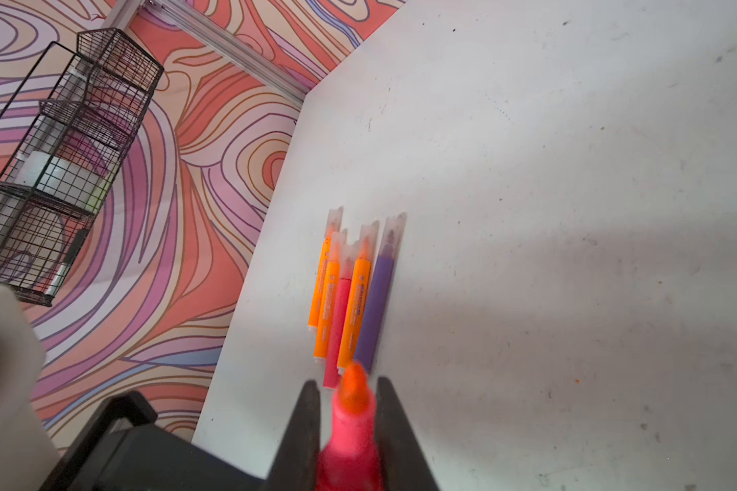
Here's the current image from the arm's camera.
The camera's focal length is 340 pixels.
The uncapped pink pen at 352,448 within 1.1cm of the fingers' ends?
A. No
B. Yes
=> A
